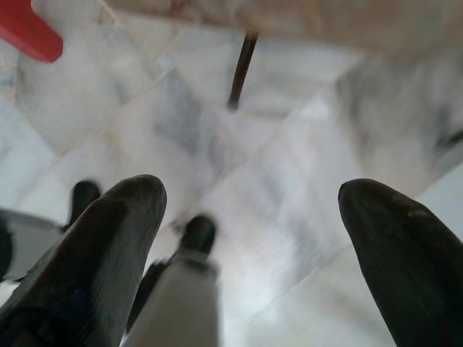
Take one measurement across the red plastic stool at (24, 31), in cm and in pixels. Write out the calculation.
True size ≈ 7.8 cm
Endpoints: (11, 43), (41, 18)
Size in the image = √((41 - 11)² + (43 - 18)²) = 39 px
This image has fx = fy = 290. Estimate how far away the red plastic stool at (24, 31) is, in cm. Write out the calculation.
Distance from the camera = focal length × true size / size in the image = 290 × 7.8 / 39 = 58.0 cm
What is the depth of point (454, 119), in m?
0.622
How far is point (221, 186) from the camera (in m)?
0.628
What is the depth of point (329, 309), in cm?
62.8
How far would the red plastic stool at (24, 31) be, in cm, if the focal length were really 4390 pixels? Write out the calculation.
Distance from the camera = focal length × true size / size in the image = 4390 × 7.8 / 39 = 878.0 cm
